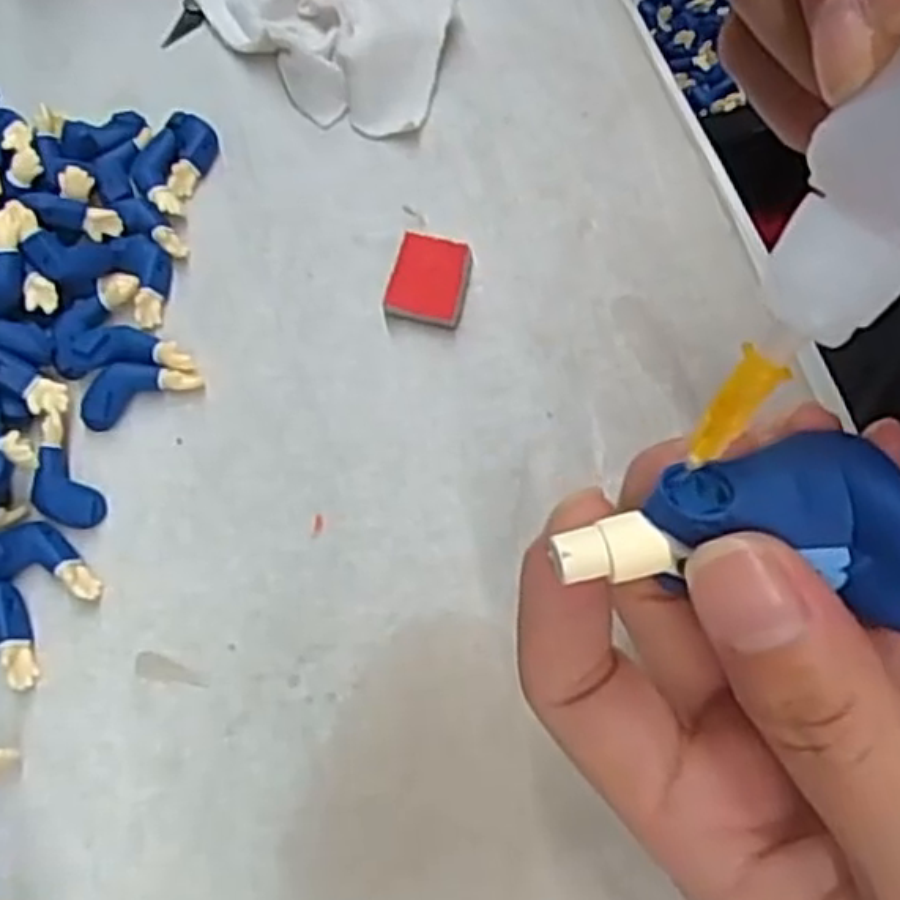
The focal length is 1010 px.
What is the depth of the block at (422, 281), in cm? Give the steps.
Edge pixels: (439, 237), (418, 324)
Real size ≈ 2.2 cm
Size in the image = √((439 - 418)² + (324 - 237)²) = 89 px
Depth = focal length · real size / size in the image = 1010 · 2.2 / 89 = 25.0 cm
